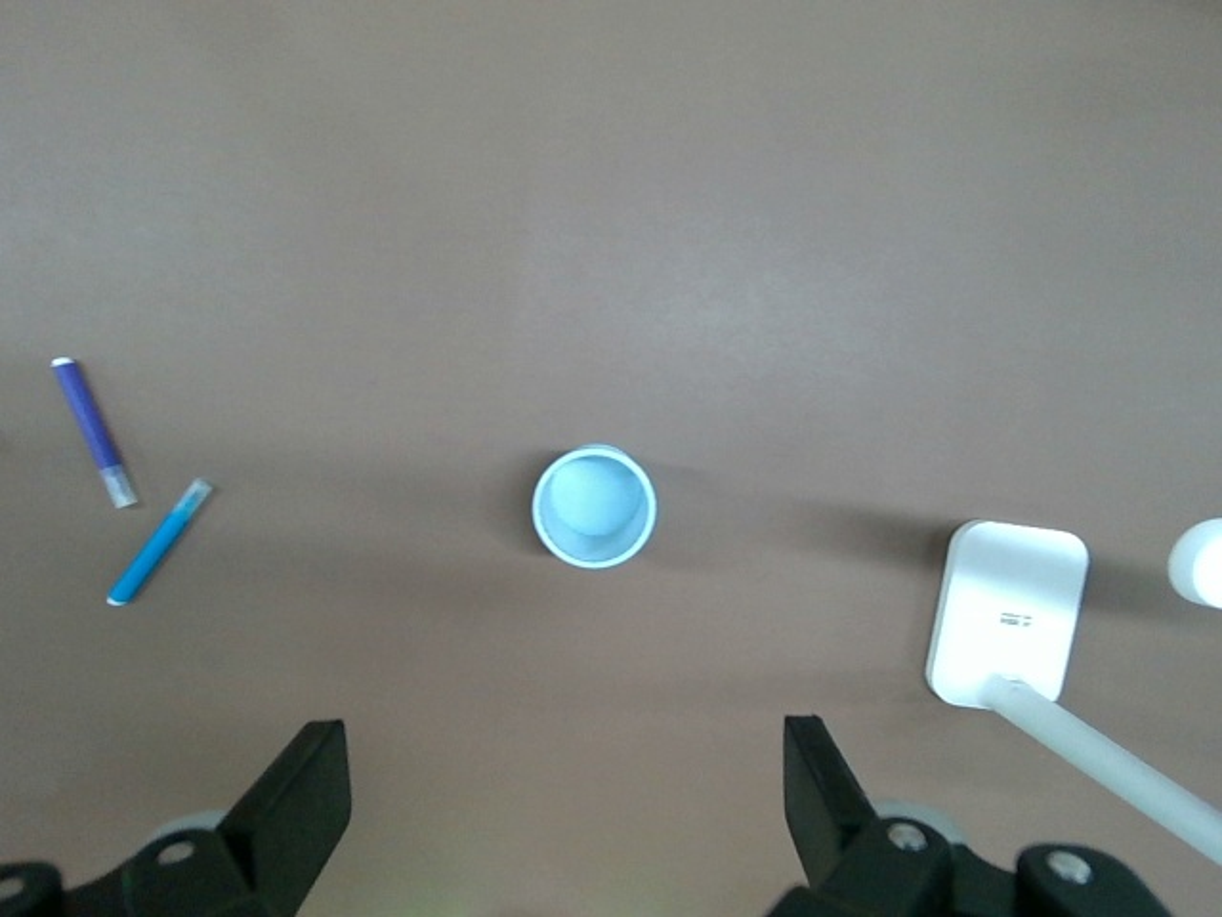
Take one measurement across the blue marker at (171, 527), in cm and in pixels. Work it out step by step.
Physical span ≈ 13.4 cm
Opposite edges: (113, 605), (206, 481)
Apparent span = √((206 − 113)² + (605 − 481)²) = 155 px
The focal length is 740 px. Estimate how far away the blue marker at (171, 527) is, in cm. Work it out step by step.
Depth = focal length × physical span / apparent span = 740 × 13.4 / 155 = 64.0 cm
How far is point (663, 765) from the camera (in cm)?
67.3
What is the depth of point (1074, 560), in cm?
63.8
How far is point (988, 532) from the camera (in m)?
0.636
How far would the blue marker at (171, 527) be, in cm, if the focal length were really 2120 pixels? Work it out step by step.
Depth = focal length × physical span / apparent span = 2120 × 13.4 / 155 = 183.3 cm
